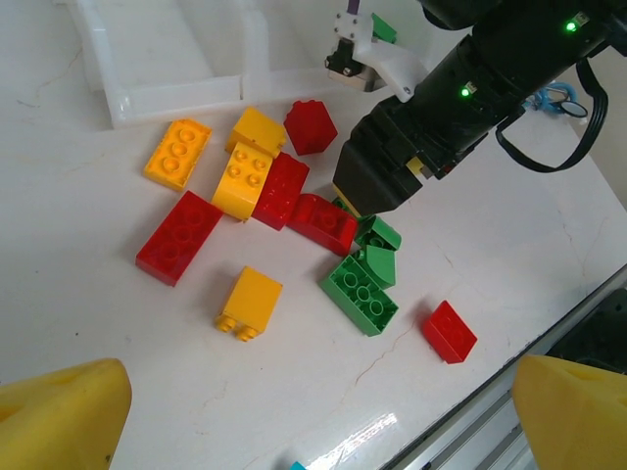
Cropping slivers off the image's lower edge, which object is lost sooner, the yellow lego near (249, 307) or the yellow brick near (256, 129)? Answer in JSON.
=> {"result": "the yellow lego"}
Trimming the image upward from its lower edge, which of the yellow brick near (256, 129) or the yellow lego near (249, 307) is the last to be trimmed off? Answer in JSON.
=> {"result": "the yellow brick"}
